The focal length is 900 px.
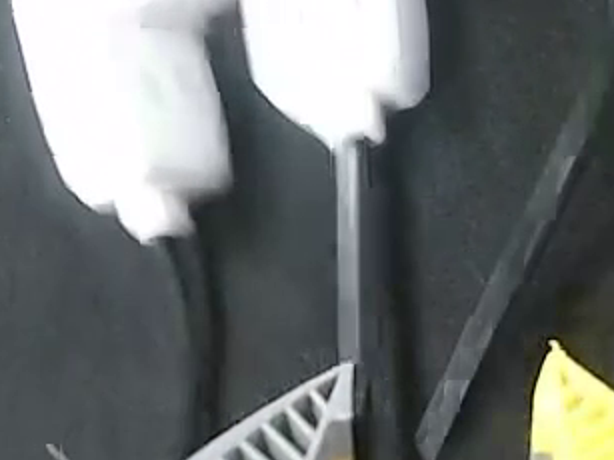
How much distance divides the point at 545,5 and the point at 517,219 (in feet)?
0.139

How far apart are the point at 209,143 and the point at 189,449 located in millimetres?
61

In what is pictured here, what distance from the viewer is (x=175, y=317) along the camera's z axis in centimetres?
19.3

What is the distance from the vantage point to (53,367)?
0.677ft

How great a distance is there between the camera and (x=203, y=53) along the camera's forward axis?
0.192 meters

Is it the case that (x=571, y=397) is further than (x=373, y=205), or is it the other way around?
(x=373, y=205)

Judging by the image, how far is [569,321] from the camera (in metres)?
0.151

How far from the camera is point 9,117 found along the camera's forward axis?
234mm

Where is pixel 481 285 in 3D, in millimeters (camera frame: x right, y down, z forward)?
(31, 10, 161)

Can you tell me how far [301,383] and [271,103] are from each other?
2.38 inches

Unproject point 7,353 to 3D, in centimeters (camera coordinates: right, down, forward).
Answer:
(-6.7, 2.8, 21.4)

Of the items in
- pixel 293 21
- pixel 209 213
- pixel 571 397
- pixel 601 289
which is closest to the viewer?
pixel 571 397

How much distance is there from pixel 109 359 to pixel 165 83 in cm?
6.0

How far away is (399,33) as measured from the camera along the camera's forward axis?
166 mm

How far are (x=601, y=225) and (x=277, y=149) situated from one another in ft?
0.233

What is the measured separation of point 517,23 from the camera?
0.560ft

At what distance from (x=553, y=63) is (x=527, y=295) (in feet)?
0.145

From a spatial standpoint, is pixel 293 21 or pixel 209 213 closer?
pixel 293 21

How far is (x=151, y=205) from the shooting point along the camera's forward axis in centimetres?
18.3

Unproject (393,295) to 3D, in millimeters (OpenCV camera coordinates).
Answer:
(16, 12, 169)

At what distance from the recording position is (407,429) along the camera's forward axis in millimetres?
161

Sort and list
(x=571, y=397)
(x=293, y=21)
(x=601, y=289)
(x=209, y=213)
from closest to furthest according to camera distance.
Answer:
(x=571, y=397), (x=601, y=289), (x=293, y=21), (x=209, y=213)

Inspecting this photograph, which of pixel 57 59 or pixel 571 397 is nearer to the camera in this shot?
pixel 571 397
